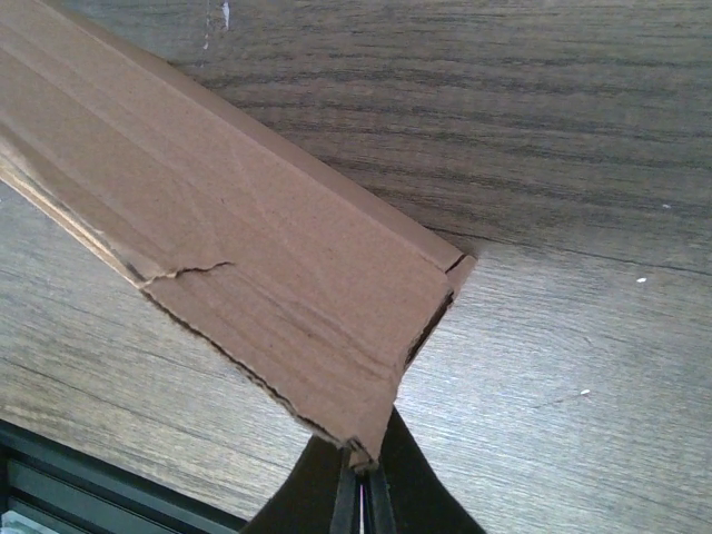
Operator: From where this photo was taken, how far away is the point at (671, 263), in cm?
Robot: 15.8 cm
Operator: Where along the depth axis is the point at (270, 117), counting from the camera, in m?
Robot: 0.201 m
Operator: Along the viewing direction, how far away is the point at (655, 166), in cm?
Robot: 15.5 cm
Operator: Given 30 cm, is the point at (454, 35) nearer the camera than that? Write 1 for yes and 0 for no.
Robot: 1
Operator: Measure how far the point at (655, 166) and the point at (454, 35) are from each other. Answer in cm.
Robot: 9.0 cm
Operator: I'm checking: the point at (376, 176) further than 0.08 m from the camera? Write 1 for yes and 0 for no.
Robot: 1
